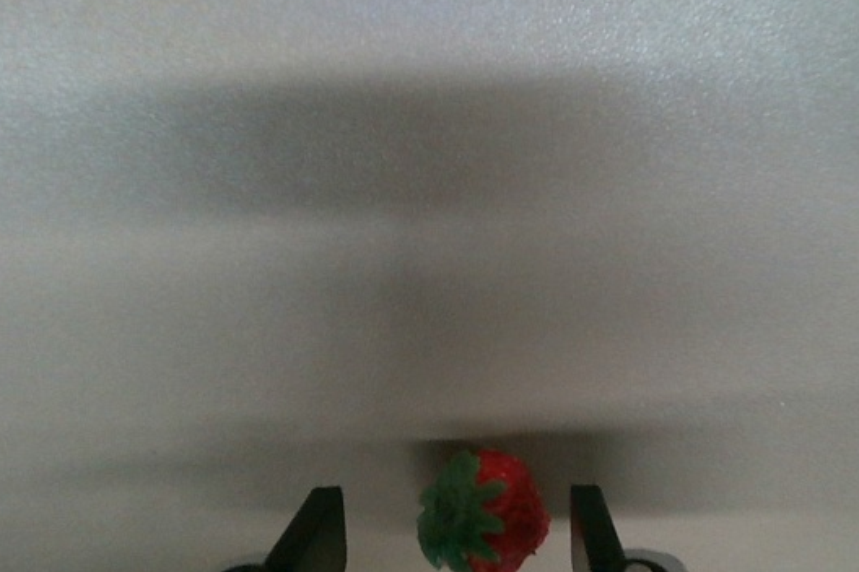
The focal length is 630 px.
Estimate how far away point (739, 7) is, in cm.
13.3
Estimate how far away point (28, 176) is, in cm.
15.2
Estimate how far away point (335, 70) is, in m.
0.14
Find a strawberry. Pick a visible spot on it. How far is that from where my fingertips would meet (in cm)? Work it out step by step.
Where the fingertips would meet: at (457, 517), depth ≈ 16.4 cm
Strawberry: at (482, 520), depth ≈ 15.1 cm
Forward = object depth - fingertip depth = 15.1 - 16.4 = -1.3 cm
Right of the fingertips ≈ 0.7 cm
Down from the fingertips ≈ -0.4 cm
Distance = sqrt(forward^2 + right^2 + down^2) = sqrt((-1.3)^2 + 0.7^2 + (-0.4)^2) = 1.5 cm
